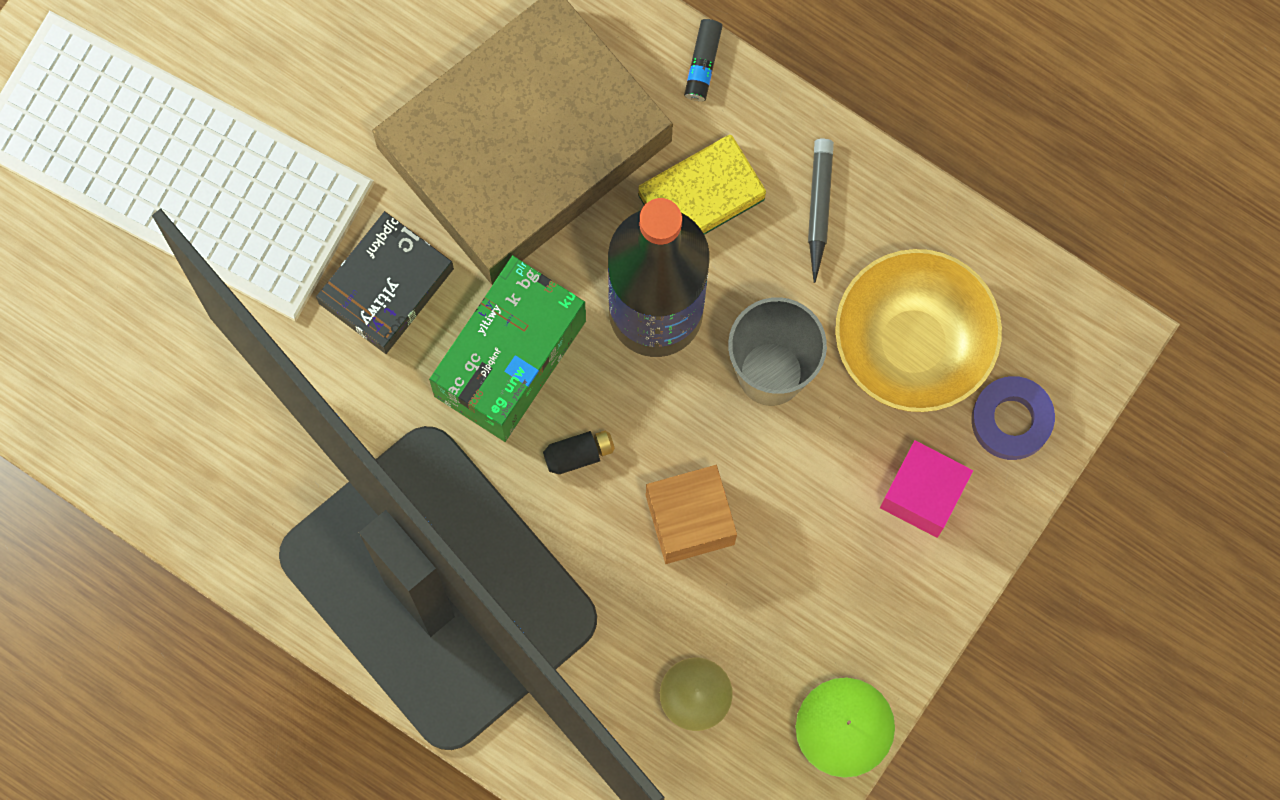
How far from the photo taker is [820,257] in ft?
8.555

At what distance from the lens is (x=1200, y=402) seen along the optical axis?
11.227ft

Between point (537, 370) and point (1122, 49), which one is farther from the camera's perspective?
point (1122, 49)

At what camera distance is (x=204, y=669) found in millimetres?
3361

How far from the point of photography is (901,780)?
3344mm

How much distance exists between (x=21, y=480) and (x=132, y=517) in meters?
0.859

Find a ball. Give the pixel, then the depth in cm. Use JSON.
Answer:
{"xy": [696, 694], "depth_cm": 249.4}

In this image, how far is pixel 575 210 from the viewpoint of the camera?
102.32 inches

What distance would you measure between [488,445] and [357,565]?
142 mm

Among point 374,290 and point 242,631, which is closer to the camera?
point 374,290

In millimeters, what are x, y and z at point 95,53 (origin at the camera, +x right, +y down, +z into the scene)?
(-441, -280, 2630)

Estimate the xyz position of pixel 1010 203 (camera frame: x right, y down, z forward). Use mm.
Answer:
(395, -209, 3462)

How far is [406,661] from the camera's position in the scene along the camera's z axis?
8.346ft

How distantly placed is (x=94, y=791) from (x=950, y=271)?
121.2cm

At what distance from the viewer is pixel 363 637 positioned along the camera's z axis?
2.547 meters

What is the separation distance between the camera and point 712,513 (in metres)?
2.520

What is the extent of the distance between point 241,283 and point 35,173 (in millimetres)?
191
